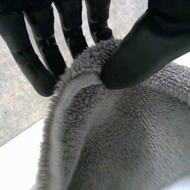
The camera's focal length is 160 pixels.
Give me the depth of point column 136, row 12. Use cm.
84.3 centimetres
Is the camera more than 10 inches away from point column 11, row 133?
yes
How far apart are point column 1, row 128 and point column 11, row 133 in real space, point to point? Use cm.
4.0 centimetres
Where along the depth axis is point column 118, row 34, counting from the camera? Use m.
0.793 metres
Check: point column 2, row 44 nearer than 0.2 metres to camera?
no
